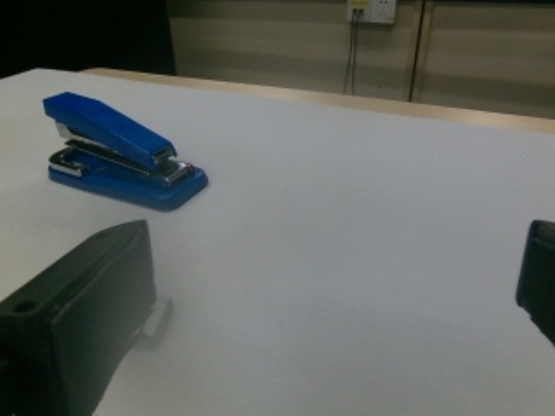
Query: open gripper how much for the stapler at (117, 162) (cm)?
Result: I'd estimate 5.8 centimetres.
